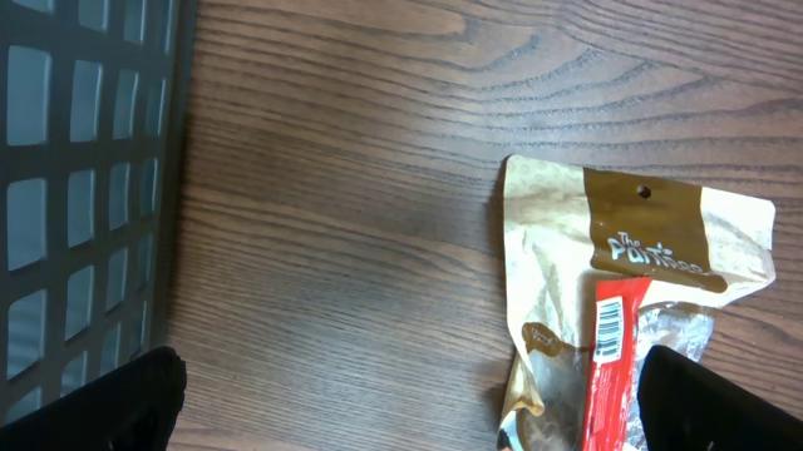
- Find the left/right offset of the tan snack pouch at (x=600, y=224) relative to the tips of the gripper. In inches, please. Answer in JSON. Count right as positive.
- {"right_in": 4}
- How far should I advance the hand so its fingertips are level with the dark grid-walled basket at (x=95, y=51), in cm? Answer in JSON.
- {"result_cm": 8}
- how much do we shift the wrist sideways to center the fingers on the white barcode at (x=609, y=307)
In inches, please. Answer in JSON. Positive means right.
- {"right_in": 4}
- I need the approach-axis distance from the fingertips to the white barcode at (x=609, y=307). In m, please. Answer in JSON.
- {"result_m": 0.09}
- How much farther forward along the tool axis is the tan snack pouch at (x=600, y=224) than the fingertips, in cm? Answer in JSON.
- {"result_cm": 12}
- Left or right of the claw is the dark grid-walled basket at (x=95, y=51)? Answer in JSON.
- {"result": "left"}
